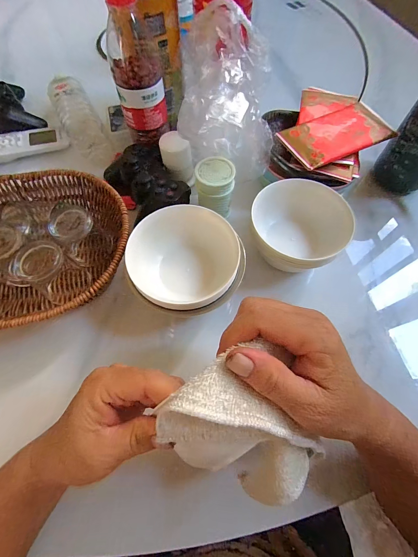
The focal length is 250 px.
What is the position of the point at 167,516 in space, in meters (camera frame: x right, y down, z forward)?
(-0.039, 0.226, 0.240)

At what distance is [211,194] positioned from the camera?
320 millimetres

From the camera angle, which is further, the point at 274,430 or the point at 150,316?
the point at 150,316

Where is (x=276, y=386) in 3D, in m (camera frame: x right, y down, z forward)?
(0.036, 0.058, 0.137)

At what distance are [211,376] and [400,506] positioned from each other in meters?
0.215

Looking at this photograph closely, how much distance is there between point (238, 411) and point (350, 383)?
0.066 metres

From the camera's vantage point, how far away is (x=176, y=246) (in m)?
0.288

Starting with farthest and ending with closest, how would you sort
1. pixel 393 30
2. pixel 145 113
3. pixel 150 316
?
pixel 393 30
pixel 145 113
pixel 150 316

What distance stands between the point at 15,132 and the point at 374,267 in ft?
1.966

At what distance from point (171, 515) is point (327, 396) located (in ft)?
0.705

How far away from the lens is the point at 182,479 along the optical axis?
256mm

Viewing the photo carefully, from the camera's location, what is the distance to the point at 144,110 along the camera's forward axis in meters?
0.347

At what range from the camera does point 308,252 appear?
1.053 feet

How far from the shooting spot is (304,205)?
31.2cm

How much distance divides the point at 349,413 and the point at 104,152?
0.446 meters

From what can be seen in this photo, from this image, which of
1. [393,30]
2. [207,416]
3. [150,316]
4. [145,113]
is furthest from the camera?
[393,30]

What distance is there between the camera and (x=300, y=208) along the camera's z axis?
314 millimetres

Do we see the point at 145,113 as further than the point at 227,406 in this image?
Yes

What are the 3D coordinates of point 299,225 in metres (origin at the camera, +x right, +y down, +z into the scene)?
(0.115, -0.067, 0.320)

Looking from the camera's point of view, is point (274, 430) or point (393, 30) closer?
point (274, 430)

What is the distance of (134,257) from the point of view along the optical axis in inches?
10.31

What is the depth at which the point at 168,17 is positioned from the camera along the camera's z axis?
0.326 meters
